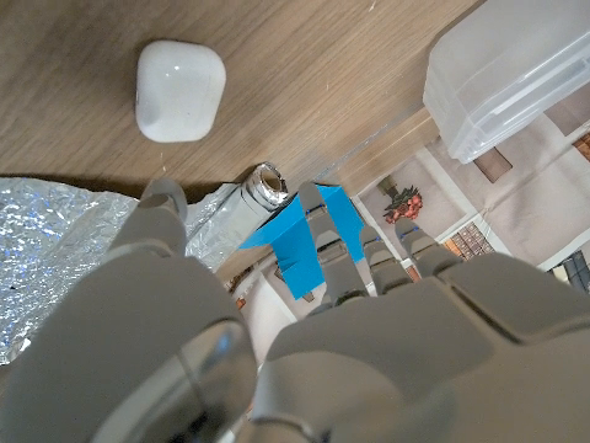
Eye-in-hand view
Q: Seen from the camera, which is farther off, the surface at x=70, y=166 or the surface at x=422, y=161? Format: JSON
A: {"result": "surface at x=422, y=161"}
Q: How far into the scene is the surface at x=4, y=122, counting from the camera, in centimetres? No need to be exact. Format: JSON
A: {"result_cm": 14}
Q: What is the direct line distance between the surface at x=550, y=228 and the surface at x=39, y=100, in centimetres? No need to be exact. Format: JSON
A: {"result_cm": 74}
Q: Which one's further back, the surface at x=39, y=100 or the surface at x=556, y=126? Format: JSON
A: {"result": "surface at x=556, y=126"}
